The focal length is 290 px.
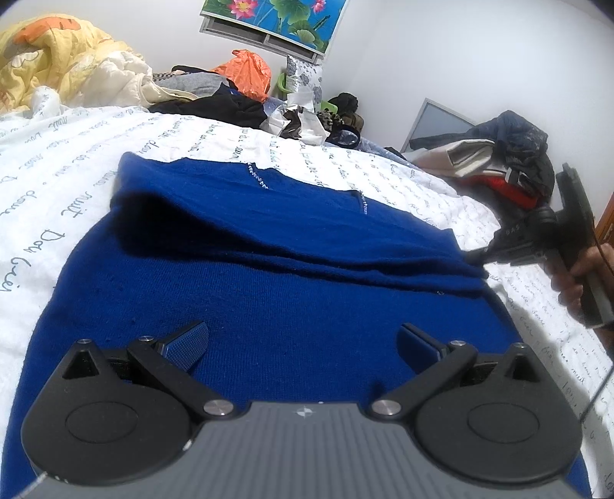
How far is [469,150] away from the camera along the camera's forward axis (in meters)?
1.425

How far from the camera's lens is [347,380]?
0.152 metres

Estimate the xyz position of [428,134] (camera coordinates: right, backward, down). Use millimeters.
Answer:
(1067, -2118, -1054)

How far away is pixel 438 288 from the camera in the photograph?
27.1 cm

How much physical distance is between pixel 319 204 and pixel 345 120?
255.5 centimetres

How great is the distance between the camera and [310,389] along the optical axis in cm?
14.0

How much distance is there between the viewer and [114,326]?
12.4 cm

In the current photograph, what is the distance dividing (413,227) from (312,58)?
2553mm

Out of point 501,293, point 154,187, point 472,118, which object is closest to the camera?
point 154,187

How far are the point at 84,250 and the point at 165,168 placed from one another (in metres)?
0.170

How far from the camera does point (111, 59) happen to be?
0.436m

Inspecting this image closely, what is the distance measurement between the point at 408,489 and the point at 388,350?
155 mm

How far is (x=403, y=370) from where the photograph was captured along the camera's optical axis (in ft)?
0.562

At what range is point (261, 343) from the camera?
15.4 centimetres

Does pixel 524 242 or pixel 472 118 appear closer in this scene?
pixel 524 242

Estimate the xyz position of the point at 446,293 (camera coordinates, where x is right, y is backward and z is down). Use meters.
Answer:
(0.151, -0.275, 0.037)

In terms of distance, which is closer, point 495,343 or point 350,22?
point 495,343

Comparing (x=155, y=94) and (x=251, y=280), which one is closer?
(x=251, y=280)

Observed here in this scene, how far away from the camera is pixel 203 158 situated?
0.364 m

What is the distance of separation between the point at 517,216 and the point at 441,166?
58.9 centimetres

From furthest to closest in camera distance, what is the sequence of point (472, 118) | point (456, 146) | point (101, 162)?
point (472, 118), point (456, 146), point (101, 162)

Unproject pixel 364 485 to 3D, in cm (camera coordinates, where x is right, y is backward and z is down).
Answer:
(1.1, -3.8, 4.0)

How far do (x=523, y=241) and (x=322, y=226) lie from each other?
0.221 meters
